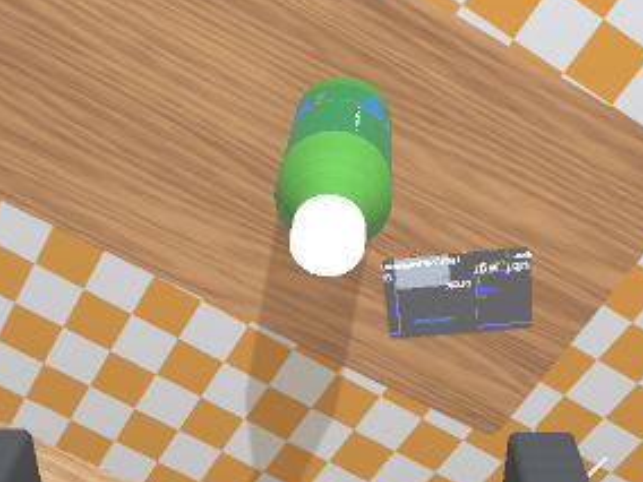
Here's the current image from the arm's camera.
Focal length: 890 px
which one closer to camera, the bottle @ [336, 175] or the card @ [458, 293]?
The nearer one is the bottle.
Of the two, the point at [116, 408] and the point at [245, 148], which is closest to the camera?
The nearer one is the point at [245, 148].
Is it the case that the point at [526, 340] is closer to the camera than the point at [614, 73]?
nope
